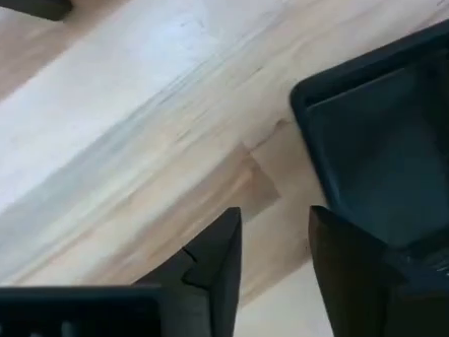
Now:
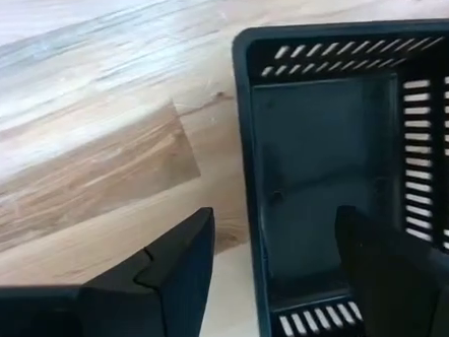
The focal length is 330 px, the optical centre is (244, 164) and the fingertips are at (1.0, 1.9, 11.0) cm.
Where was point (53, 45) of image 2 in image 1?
[134, 125]
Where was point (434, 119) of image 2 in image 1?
out of view
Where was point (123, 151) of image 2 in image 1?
[211, 195]
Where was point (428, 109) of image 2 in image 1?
out of view
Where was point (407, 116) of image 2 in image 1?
out of view
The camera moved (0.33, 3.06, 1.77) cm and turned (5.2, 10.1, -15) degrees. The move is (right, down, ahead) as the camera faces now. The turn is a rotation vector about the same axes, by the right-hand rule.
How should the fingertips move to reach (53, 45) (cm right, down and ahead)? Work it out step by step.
In image 1: (134, 125)
Lens distortion: small
Without the rotation = (134, 125) rotated by (-5.2, -10.1, 15) degrees = (78, 116)
Disparity in y = 116 - 45 = 71 px
Pixels from centre = 116 - 164 = -48 px
Depth = (focal length * move down - pixels from centre * move ahead) / disparity = (330 * 3.06 - (-48) * 1.77) / 71 = (1009.8 - (-84.96)) / 71 = 1094.76 / 71 = 15.4 cm
Right of the camera: about -9.0 cm
Down from the camera: about -5.7 cm
From the fingertips = (right, down, depth) - fingertips = (-9.0, -5.7, 15.4) - (1.0, 1.9, 11.0) = (-10.0, -7.6, 4.4) cm
Would the fingertips close on that exact spot? no
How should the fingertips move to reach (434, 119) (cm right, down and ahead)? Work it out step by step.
In image 1: out of view, so can't triangulate
Depth by eye: about 16.6 cm
Right of the camera = (x - centre x) * depth / focal length = (434 - 244) * 16.6 / 330 = 9.6 cm
Down from the camera = (y - centre y) * depth / focal length = (119 - 164) * 16.6 / 330 = -2.3 cm
From the fingertips = (right, down, depth) - fingertips = (9.6, -2.3, 16.6) - (1.0, 1.9, 11.0) = (8.6, -4.2, 5.6) cm
Would the fingertips close on that exact spot? no
